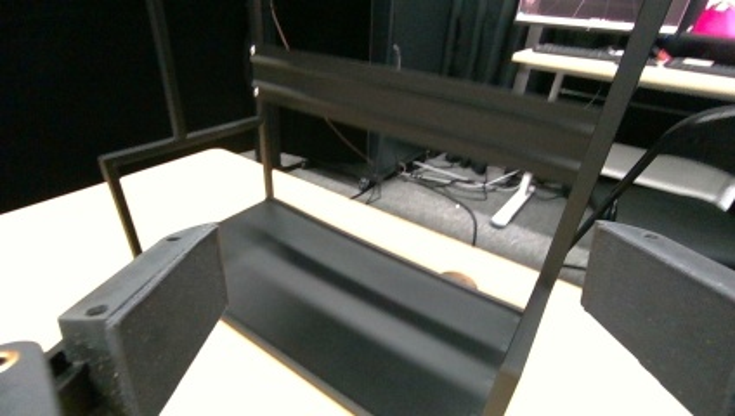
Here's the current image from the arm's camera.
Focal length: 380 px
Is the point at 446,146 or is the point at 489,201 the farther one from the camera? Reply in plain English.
Depth comparison of the point at 446,146 and the point at 489,201: the farther is the point at 489,201.
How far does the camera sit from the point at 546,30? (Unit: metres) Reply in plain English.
The estimated depth of the point at 546,30 from the camera is 2.074 m.
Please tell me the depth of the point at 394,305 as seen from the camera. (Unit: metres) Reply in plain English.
The point at 394,305 is at a depth of 0.359 m.
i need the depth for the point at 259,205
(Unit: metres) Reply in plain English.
The point at 259,205 is at a depth of 0.486 m.
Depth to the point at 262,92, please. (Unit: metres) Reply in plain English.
The distance from the camera to the point at 262,92 is 0.454 m.
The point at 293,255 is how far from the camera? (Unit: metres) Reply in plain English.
From where the picture was taken, the point at 293,255 is about 0.406 m away.
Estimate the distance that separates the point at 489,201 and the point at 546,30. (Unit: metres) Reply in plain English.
Measured point to point, the point at 489,201 and the point at 546,30 are 1.030 m apart.
